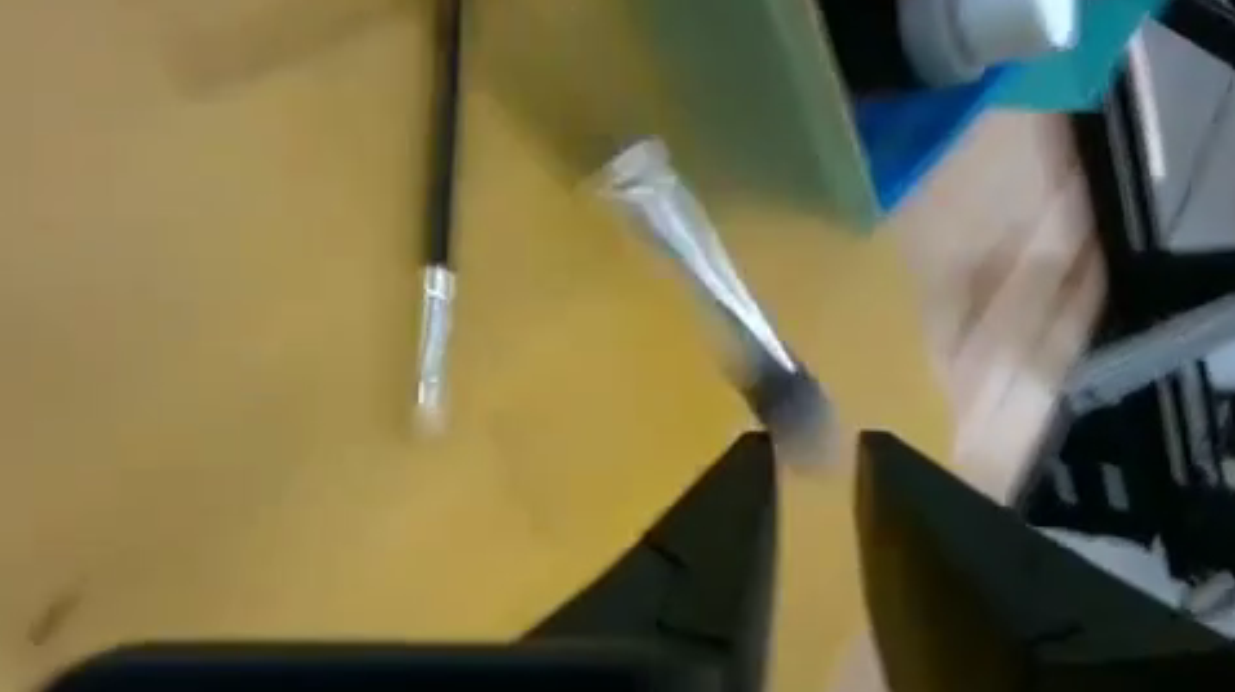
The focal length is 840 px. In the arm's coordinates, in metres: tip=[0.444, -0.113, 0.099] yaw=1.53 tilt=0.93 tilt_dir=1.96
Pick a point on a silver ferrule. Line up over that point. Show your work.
Silver ferrule: pixel (440, 280)
Where the gripper would land: (392, 405)
Error right in the image ≈ 0.009 m
Error up in the image ≈ 0.026 m
Image right, in the arm's axes = (cos(yaw), sin(yaw)) = (cos(1.53), sin(1.53)) = (0.041, 0.999)
Image up, in the arm's axes = (-sin(yaw), cos(yaw)) = (-0.999, 0.041)
Move = error right × image right + error up × image up = 0.009 × (0.041, 0.999) + 0.026 × (-0.999, 0.041) = (-0.026, 0.010) m
Goal = tip + move = (0.444, -0.113) + (-0.026, 0.010) = (0.418, -0.103) m
Distance to move = √((-0.026)² + 0.010²) = 0.028 m
Lined up before the move (within 0.02 m)? 0.028 ≥ 0.02, so no
